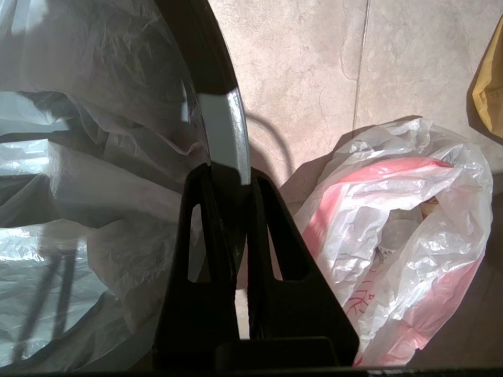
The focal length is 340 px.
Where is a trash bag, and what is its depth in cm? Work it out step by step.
Pixel: (408, 163)
Opposite edges: (365, 131), (445, 321)
Apparent size = sqrt((445 - 365)**2 + (321 - 131)**2) = 206 px
True size ~ 22.8 cm
Distance from the camera = focal length * true size / apparent size = 340 * 22.8 / 206 = 37.6 cm
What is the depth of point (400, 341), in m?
0.33
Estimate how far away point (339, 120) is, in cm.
42.8
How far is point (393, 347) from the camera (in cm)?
32.5
